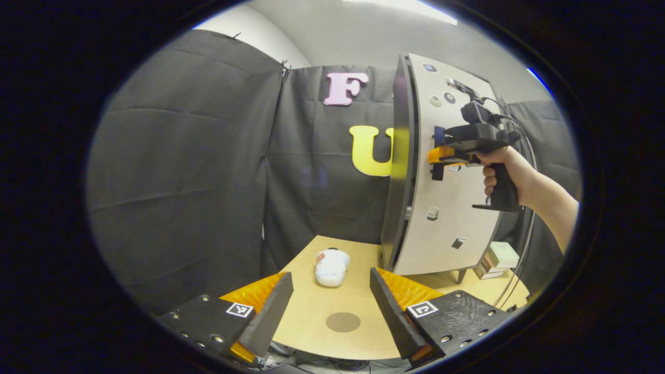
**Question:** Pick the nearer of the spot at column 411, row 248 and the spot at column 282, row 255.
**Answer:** spot at column 411, row 248

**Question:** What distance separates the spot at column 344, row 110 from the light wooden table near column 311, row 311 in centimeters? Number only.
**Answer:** 111.2

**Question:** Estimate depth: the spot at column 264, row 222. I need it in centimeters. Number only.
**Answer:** 101.6

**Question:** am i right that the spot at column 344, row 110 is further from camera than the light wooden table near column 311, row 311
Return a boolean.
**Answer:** true

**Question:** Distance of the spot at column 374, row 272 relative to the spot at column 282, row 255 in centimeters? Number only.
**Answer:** 107.8

